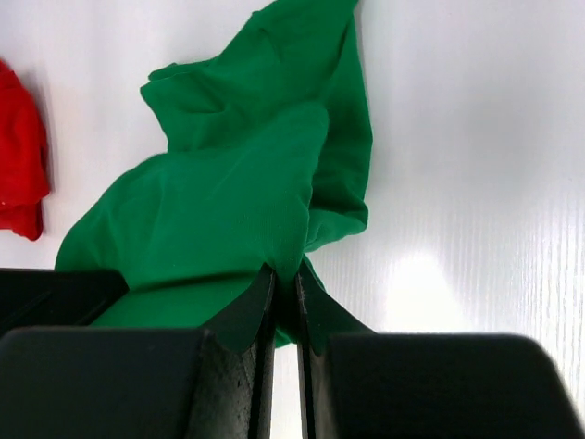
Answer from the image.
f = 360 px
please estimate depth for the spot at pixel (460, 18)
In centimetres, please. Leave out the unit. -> 26.6
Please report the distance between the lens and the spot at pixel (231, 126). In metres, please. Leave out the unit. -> 0.333
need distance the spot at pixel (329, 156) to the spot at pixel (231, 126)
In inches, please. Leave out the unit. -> 4.0
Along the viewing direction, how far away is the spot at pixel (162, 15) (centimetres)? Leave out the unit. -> 37.3
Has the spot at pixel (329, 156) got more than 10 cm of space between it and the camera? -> Yes.
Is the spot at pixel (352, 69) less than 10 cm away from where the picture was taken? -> No.
